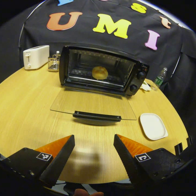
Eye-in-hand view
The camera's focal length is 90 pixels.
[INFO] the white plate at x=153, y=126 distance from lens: 10.8 in.
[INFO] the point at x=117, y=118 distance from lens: 9.5 in.
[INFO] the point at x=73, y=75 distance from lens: 13.6 in.
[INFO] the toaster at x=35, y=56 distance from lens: 13.9 in.
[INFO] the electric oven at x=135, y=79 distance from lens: 12.6 in.
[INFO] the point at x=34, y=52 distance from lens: 12.8 in.
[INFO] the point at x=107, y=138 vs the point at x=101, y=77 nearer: The point at x=107, y=138.
